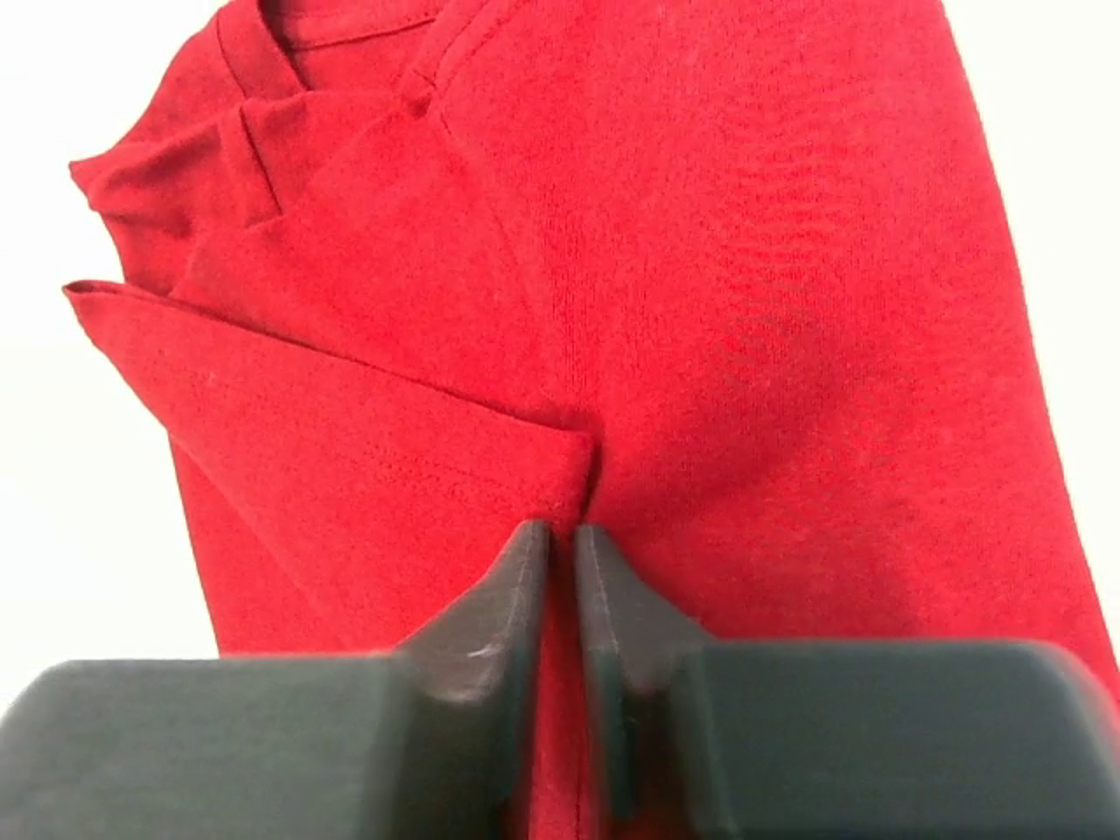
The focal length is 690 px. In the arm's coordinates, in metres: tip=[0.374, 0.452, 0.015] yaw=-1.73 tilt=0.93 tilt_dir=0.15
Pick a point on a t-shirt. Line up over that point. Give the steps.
T-shirt: pixel (658, 272)
Going straight down, the gripper lands at: (572, 528)
Error right in the image ≈ 0.020 m
Error up in the image ≈ 0.056 m
Image right, in the arm's axes = (cos(yaw), sin(yaw)) = (cos(-1.73), sin(-1.73)) = (-0.159, -0.987)
Image up, in the arm's axes = (-sin(yaw), cos(yaw)) = (0.987, -0.159)
Move = error right × image right + error up × image up = 0.020 × (-0.159, -0.987) + 0.056 × (0.987, -0.159) = (0.052, -0.029) m
Goal = tip + move = (0.374, 0.452) + (0.052, -0.029) = (0.426, 0.423) m
Distance to move = √(0.052² + (-0.029)²) = 0.060 m
Lined up already (within 0.02 m)? 0.060 ≥ 0.02, so no
